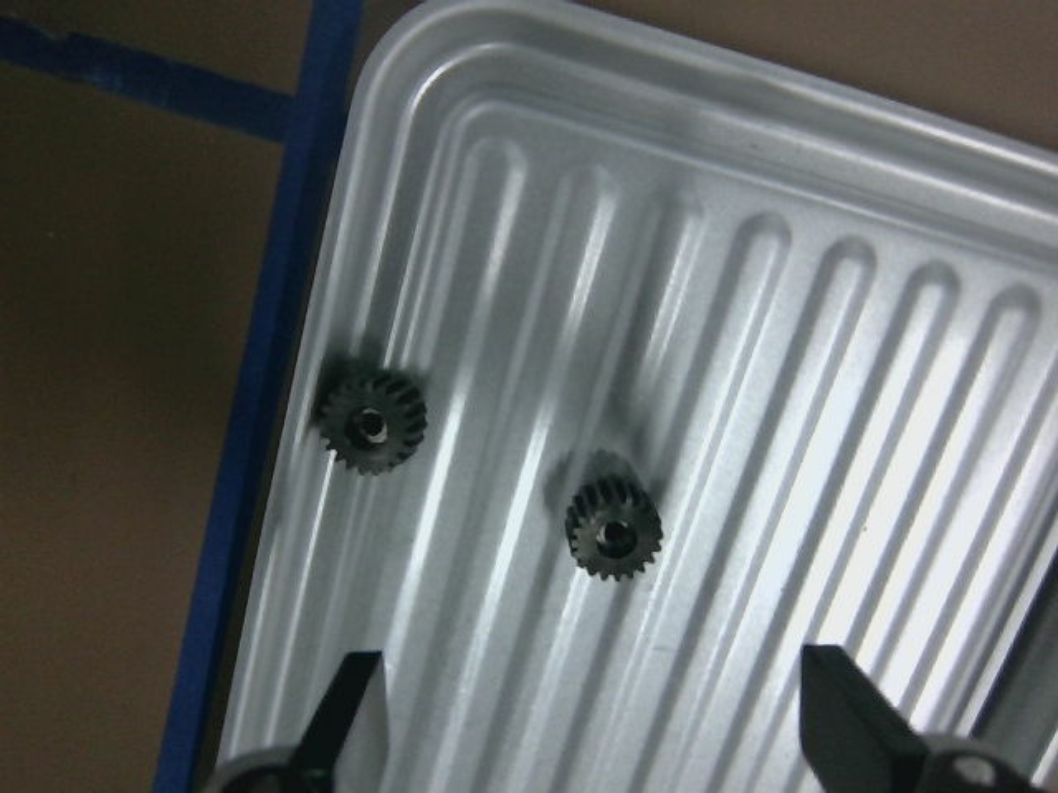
gripper aperture needed for the bearing gear at (612, 519) in cm? Use a full sentence. The bearing gear at (612, 519) has a width of 2.1 centimeters.
Depth reading at the bearing gear at (612, 519) in cm? Use a full sentence. In this image, the depth of the bearing gear at (612, 519) is roughly 17.1 centimeters.
